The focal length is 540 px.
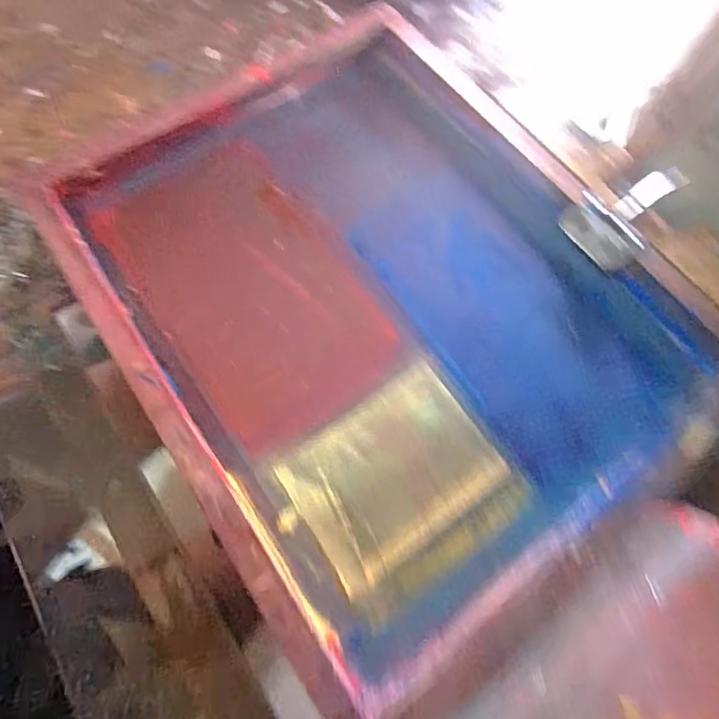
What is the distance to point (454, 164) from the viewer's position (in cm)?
57.4

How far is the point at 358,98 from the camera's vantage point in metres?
0.594

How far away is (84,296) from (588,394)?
46.0 centimetres

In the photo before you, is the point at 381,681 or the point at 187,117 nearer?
the point at 381,681

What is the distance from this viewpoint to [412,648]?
0.416 meters

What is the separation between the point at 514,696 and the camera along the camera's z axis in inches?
15.23

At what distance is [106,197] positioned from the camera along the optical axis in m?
0.503

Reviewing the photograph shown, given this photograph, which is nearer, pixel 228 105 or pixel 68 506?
pixel 68 506

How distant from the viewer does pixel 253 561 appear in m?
0.398

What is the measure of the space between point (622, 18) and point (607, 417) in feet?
2.851

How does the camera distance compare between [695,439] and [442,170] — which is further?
[442,170]

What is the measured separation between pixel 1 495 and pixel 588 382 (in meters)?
0.535

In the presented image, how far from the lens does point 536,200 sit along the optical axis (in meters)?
0.545

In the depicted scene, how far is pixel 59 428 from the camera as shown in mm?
501

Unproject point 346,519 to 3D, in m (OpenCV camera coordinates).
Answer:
(-0.011, 0.123, 0.446)

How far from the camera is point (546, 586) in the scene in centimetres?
42.0

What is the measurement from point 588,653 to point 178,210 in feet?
1.608

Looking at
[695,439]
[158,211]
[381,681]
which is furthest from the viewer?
[158,211]

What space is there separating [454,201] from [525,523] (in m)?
0.320

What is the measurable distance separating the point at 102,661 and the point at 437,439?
0.324 metres

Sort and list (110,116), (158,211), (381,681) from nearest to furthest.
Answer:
(381,681) < (158,211) < (110,116)

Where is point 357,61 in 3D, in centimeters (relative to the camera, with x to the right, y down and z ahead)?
(-0.2, -34.4, 59.0)

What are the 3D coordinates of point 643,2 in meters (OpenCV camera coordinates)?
(0.516, -0.651, 0.935)
